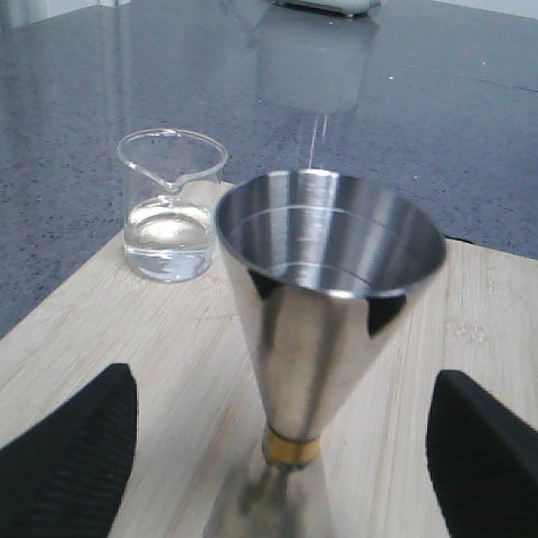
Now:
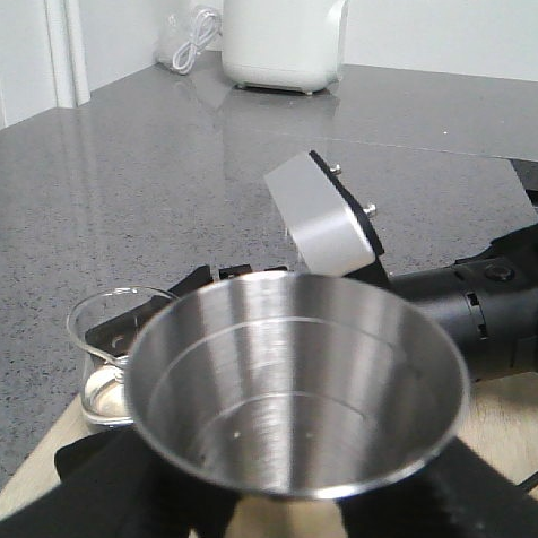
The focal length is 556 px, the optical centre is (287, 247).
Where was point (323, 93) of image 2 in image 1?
[364, 16]
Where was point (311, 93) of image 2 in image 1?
[352, 15]
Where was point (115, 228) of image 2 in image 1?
[152, 114]
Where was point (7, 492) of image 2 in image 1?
[54, 295]
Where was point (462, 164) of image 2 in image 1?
[498, 92]
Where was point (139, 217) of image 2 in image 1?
[175, 107]
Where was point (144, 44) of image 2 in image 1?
out of view
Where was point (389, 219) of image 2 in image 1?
[418, 133]
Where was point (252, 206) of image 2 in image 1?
[285, 108]
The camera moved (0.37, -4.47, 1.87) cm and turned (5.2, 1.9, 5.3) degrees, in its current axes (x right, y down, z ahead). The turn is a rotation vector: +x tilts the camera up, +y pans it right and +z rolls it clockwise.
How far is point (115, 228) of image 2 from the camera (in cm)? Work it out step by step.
In image 1: (152, 114)
Lens distortion: small
With the camera's turn undone = (152, 114) rotated by (-5.2, -1.9, -5.3) degrees = (125, 179)
Shift in y = 179 - 228 = -49 px
Pixels from centre = 179 - 247 = -68 px
Depth = (focal length · move down - pixels from centre · move ahead) / shift = (556 · (-4.47) - (-68) · 1.87) / (-49) = (-2485.32 - (-127.16)) / (-49) = -2358.16 / (-49) = 48.1 cm
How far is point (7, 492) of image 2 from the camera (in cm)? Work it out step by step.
In image 1: (54, 295)
Lens distortion: small
With the camera's turn undone = (54, 295) rotated by (-5.2, -1.9, -5.3) degrees = (37, 370)
Shift in y = 370 - 492 = -122 px
Pixels from centre = 370 - 247 = 123 px
Depth = (focal length · move down - pixels from centre · move ahead) / shift = (556 · (-4.47) - 123 · 1.87) / (-122) = (-2485.32 - 230.01) / (-122) = -2715.33 / (-122) = 22.3 cm
